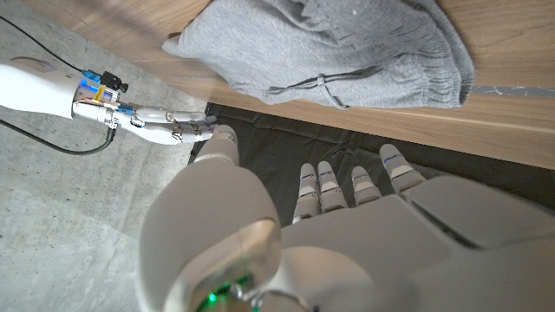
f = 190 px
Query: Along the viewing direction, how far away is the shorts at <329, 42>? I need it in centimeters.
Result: 21.8 centimeters
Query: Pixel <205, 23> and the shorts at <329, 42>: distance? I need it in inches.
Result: 7.6 inches
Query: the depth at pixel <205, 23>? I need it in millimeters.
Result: 288 millimeters
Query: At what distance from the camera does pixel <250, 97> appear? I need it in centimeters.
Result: 65.5 centimeters
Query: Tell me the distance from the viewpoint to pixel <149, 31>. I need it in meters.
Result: 0.451 meters
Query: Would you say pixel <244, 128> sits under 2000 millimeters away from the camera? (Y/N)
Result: Y
